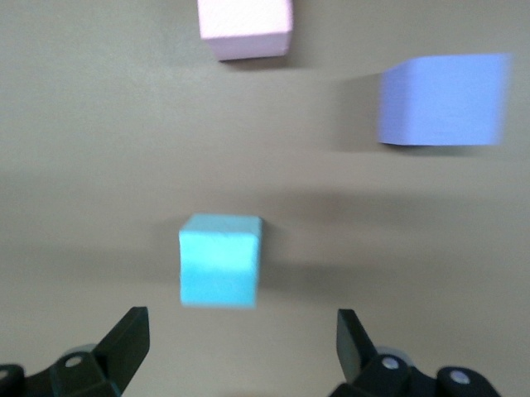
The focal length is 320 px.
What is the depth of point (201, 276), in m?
0.26
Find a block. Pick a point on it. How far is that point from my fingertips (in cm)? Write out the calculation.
Where the fingertips would meet: pixel (245, 316), depth: about 16.4 cm
Block: pixel (442, 99), depth: about 21.9 cm
Forward = object depth - fingertip depth = 21.9 - 16.4 = 5.5 cm
Right of the fingertips: about 13.2 cm
Down from the fingertips: about -12.9 cm
Straight-line distance = sqrt(forward^2 + right^2 + down^2) = sqrt(5.5^2 + 13.2^2 + (-12.9)^2) = 19.3 cm
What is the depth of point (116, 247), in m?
0.32
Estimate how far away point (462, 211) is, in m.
0.30
